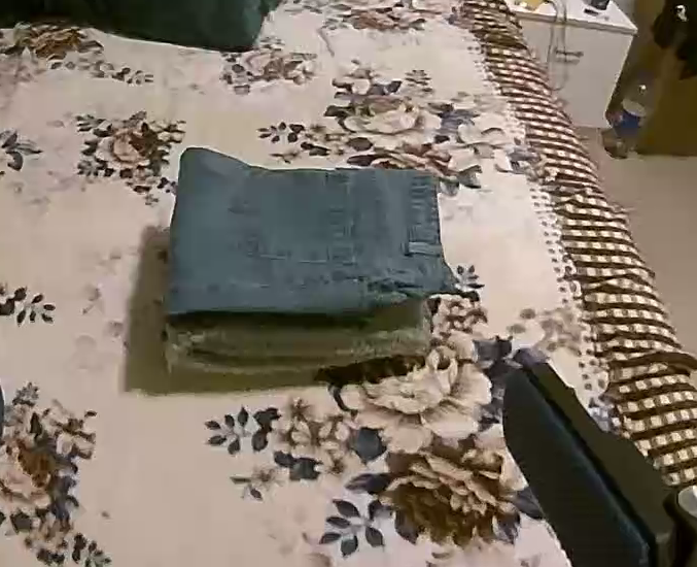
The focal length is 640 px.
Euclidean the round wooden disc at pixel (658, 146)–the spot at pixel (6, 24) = not in frame
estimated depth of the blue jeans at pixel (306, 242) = 73.5 centimetres
